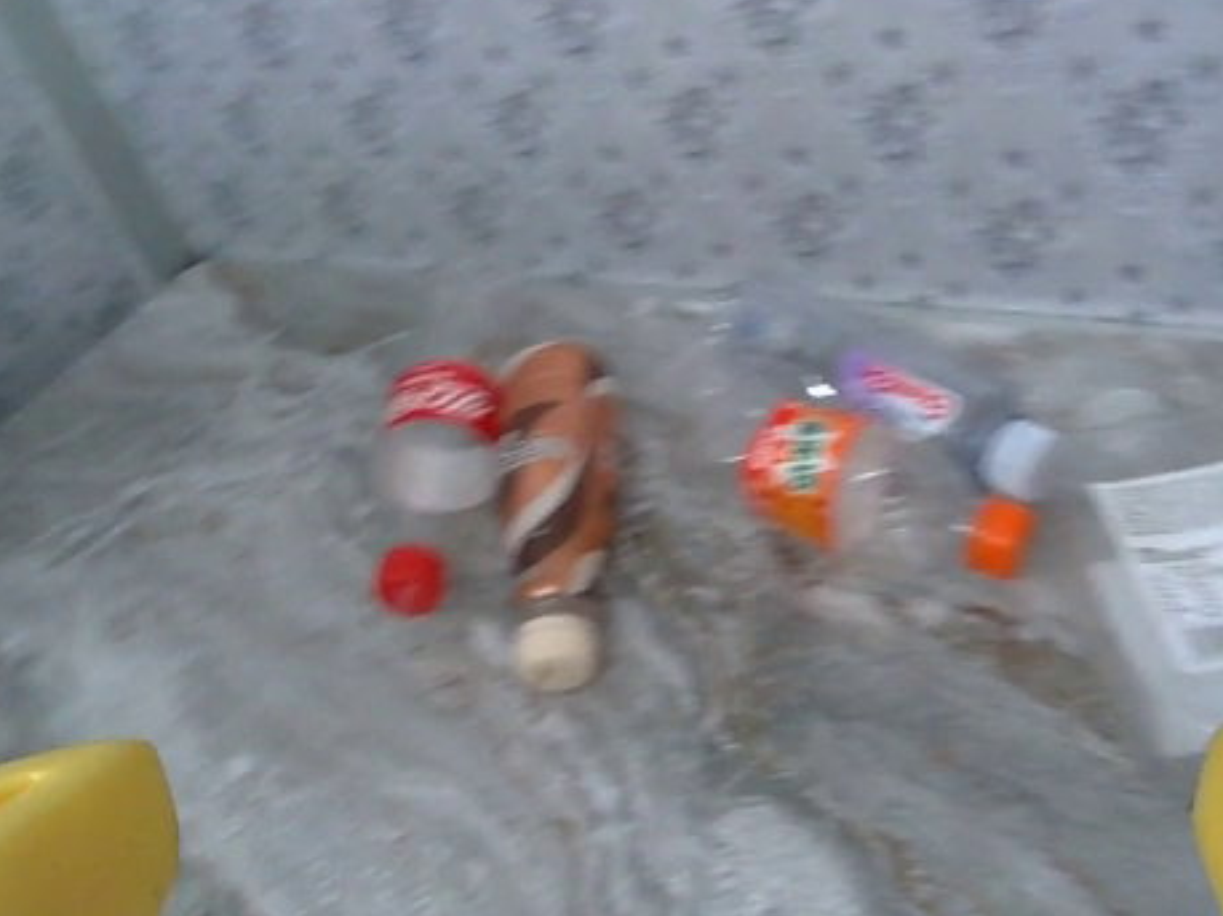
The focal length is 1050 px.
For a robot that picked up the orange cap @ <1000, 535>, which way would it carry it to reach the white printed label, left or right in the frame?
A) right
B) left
A)
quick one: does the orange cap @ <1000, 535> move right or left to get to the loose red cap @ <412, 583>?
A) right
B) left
B)
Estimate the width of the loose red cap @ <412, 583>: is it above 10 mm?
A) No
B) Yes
B)
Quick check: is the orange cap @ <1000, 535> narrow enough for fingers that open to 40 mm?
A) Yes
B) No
A)
